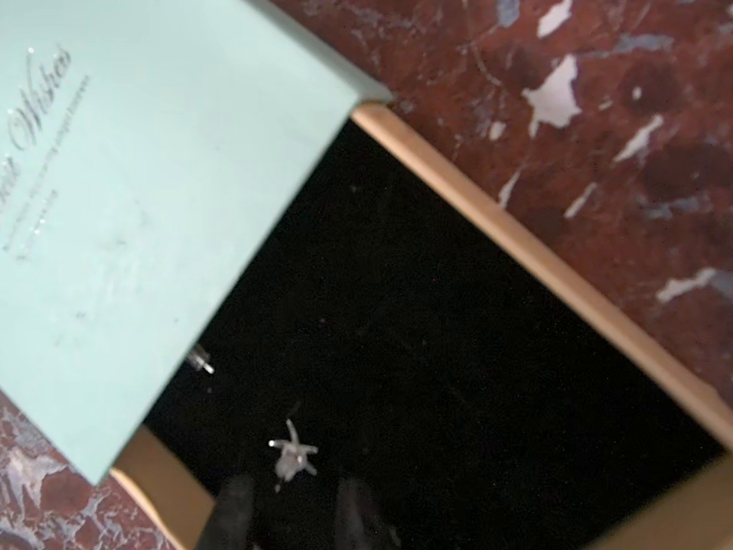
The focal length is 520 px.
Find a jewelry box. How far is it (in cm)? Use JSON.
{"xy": [83, 126], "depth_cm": 9.4}
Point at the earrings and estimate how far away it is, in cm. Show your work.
Position in the image: (292, 455)
Edges: (287, 419), (298, 474)
Apparent span = sqrt((298 - 287)^2 + (474 - 419)^2) = 56 px
True span ≈ 1.1 cm
Depth = focal length * true span / apparent span = 520 * 1.1 / 56 = 10.2 cm
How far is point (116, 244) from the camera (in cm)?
9.6
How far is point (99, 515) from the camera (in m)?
0.155
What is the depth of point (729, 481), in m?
0.080
